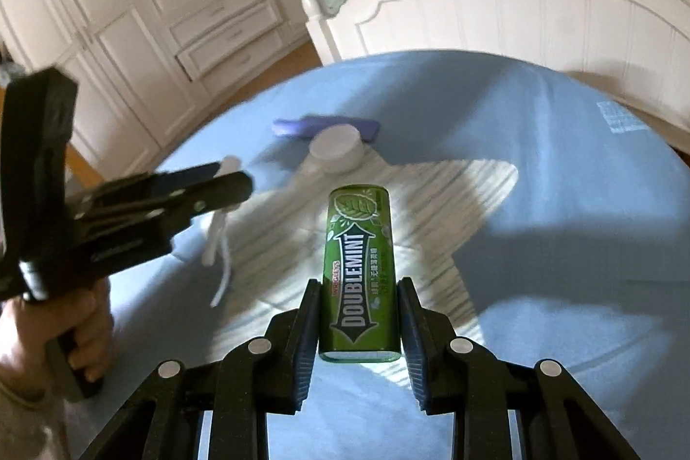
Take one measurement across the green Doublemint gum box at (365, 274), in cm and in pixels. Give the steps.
True span ~ 2.8 cm
Opposite edges: (322, 274), (395, 274)
Span in pixels = 395 - 322 = 73 px
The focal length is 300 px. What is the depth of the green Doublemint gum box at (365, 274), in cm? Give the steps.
Depth = focal length * true span / span in pixels = 300 * 2.8 / 73 = 11.5 cm
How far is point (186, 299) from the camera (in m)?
0.184
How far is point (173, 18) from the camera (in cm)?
137.9
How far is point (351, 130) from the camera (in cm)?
21.5
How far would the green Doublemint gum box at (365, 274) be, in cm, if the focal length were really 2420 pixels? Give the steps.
Depth = focal length * true span / span in pixels = 2420 * 2.8 / 73 = 92.8 cm
